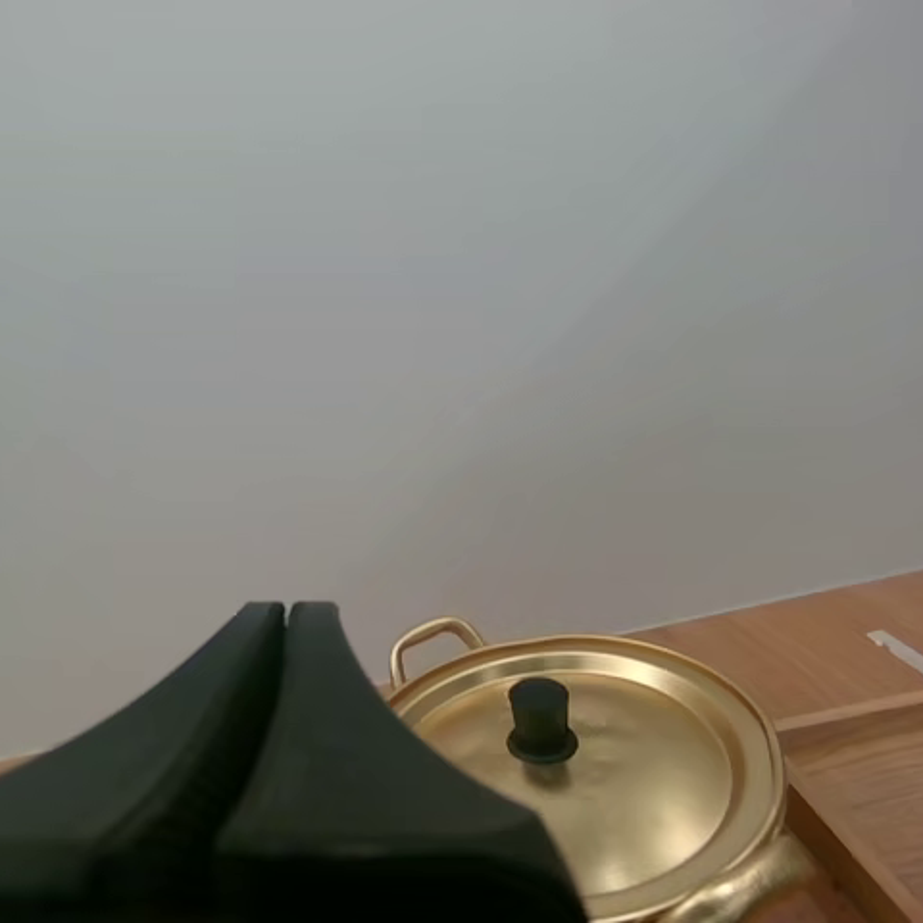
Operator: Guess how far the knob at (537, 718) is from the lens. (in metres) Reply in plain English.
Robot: The depth of the knob at (537, 718) is 0.284 m.
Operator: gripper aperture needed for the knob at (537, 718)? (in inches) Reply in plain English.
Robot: Measured across, the knob at (537, 718) comes to 0.8 in.
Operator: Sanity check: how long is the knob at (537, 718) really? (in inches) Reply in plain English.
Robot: In the real world, the longest dimension of the knob at (537, 718) is about 1.3 in.
